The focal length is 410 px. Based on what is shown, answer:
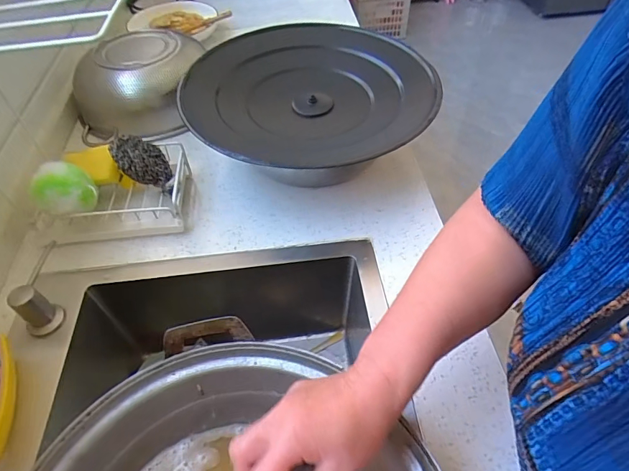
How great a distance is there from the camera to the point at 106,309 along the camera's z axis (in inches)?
22.03

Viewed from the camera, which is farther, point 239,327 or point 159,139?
point 159,139

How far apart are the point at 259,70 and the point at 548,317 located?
0.56m

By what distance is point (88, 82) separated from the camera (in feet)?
2.20

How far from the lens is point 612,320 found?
22.0 cm

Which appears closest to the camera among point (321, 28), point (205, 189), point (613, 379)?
point (613, 379)

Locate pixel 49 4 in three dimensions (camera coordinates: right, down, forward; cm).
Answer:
(-27.0, -23.6, 41.7)

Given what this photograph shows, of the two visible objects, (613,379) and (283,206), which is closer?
(613,379)

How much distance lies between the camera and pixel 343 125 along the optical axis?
22.89 inches

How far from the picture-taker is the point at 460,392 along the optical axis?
16.38 inches

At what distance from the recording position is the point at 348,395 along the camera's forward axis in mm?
296

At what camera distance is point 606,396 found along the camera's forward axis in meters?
0.22

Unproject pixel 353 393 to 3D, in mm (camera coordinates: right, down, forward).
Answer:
(28, 114, 296)

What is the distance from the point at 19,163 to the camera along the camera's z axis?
51.8cm

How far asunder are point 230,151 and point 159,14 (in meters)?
0.68

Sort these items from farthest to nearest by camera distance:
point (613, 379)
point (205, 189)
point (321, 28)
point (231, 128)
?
point (321, 28), point (205, 189), point (231, 128), point (613, 379)

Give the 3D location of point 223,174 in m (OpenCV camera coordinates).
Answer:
(-0.144, -0.097, 0.647)

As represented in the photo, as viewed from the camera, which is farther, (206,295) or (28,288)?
(206,295)

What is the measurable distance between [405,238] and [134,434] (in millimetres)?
386

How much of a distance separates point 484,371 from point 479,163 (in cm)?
171.7

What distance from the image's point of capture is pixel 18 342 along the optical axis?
48.1 cm

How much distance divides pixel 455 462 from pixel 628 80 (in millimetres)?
336

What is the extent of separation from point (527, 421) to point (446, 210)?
1.63 meters
